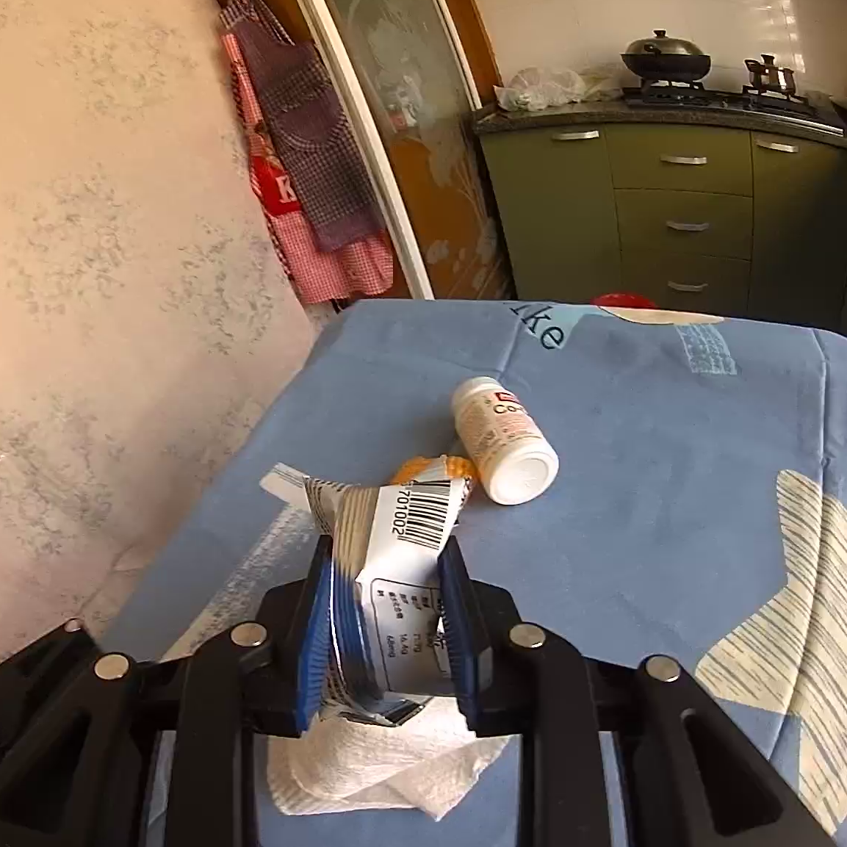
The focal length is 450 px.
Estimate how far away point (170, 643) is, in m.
0.28
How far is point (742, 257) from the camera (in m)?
1.01
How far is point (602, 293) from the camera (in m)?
1.39
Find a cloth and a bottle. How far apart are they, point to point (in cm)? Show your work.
Cloth: pixel (751, 480), depth ≈ 21.3 cm
Bottle: pixel (514, 460), depth ≈ 24.6 cm
Offset across the image ≈ 15.7 cm
Depth offset = 24.6 − 21.3 = 3.3 cm
Straight-line distance = √(offset across the image² + depth offset²) = √(15.7² + 3.3²) = 16.0 cm
